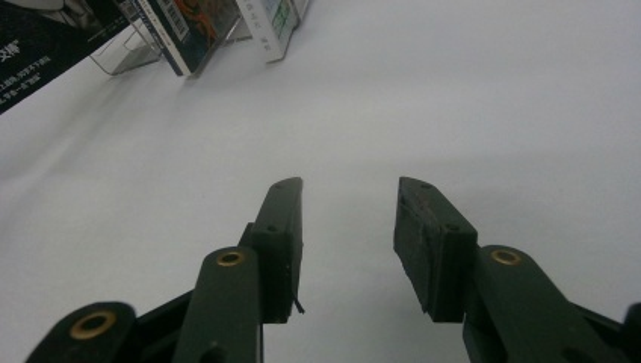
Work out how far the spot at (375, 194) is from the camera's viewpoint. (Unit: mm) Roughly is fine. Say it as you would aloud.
one hundred fifty millimetres

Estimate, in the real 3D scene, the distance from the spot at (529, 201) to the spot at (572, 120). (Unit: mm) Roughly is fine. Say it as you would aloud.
forty-six millimetres

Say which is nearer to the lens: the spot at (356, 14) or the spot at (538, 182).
the spot at (538, 182)

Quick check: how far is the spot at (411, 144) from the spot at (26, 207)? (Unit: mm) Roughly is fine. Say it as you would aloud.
two hundred eighty-seven millimetres

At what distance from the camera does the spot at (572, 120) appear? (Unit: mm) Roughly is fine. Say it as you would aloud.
one hundred thirty-nine millimetres

